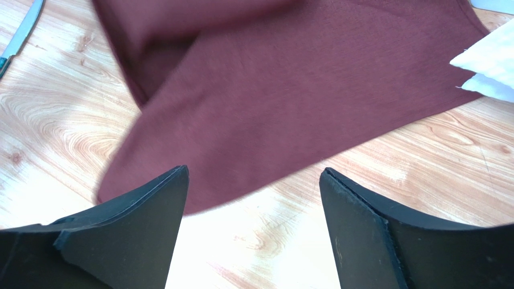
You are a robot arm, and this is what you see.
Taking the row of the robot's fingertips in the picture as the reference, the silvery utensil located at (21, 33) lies above it.
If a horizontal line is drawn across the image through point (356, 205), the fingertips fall above it.
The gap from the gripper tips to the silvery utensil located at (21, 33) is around 43 cm.
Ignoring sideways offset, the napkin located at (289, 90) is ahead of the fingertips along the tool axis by 16 cm.
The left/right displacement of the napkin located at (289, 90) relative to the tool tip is 4 cm to the right.
